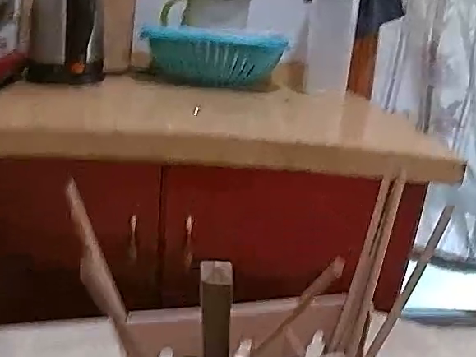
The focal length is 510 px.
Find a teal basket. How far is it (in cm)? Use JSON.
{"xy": [187, 54], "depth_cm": 86.5}
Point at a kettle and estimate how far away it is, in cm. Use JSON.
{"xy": [68, 6], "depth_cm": 77.6}
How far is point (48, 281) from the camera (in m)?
0.701
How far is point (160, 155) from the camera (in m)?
0.610
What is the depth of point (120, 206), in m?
0.659
